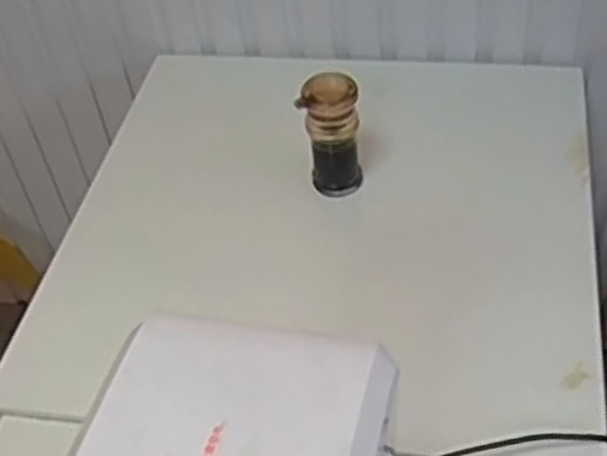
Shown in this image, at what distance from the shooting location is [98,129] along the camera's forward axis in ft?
4.585

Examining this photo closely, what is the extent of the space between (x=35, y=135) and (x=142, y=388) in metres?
1.103

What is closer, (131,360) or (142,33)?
(131,360)

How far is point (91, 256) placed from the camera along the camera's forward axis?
3.251 feet

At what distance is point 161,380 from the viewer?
0.432 m

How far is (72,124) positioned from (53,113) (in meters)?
0.033

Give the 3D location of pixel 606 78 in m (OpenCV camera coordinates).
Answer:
(0.406, -0.200, 1.138)

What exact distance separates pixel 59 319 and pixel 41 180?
0.641 meters

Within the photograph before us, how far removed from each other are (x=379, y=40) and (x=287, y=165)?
0.237 meters

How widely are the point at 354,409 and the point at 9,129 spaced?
1.182 meters

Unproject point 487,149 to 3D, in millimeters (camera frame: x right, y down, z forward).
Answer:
(266, -113, 1231)

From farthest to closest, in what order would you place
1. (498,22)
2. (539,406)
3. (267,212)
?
(498,22)
(267,212)
(539,406)

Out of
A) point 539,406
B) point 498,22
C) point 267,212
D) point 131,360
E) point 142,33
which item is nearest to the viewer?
point 131,360

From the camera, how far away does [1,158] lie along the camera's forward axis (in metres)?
1.496

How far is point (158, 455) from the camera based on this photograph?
40.6 cm

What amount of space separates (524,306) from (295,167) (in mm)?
347

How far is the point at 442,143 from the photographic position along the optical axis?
123.8 cm

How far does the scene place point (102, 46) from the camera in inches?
50.75

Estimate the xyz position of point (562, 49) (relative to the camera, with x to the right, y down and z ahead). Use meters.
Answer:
(0.345, -0.238, 1.133)

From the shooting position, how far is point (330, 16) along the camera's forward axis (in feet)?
3.838

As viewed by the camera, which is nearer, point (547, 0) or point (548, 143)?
point (547, 0)

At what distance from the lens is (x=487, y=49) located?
1159 millimetres
